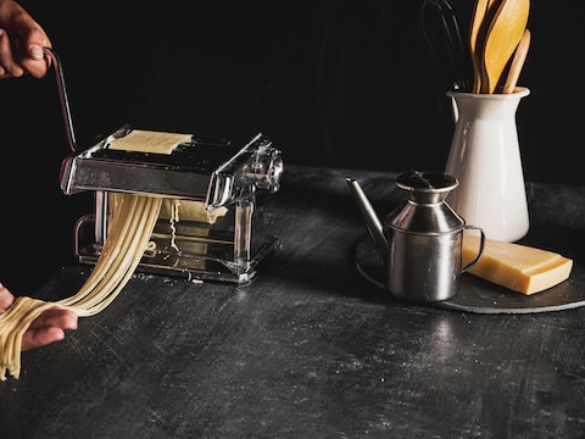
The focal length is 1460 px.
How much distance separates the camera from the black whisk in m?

About 2.02 metres from the camera.

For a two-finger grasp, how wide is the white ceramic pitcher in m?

Best guess: 0.10 metres.

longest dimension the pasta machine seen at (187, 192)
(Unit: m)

close to 0.29 metres

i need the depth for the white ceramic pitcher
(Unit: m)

Depth: 1.97 metres.

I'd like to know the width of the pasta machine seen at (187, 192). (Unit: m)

0.18 metres

